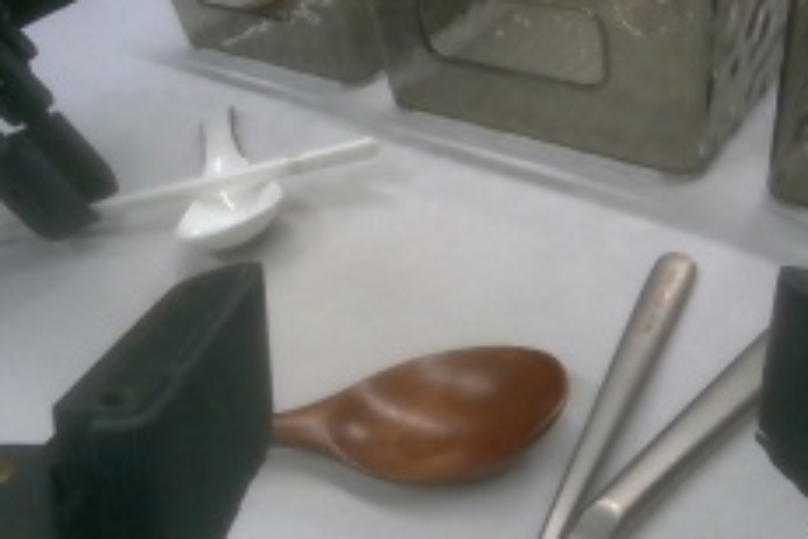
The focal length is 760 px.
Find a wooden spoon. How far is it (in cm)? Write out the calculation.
Location: (428, 425)
Endpoints: (411, 360), (432, 481)
Apparent span = √((432 − 411)² + (481 − 360)²) = 123 px
Physical span ≈ 3.3 cm
Distance from the camera = focal length × physical span / apparent span = 760 × 3.3 / 123 = 20.4 cm
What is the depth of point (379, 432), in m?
0.199
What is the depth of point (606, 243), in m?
0.260
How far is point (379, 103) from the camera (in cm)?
36.0
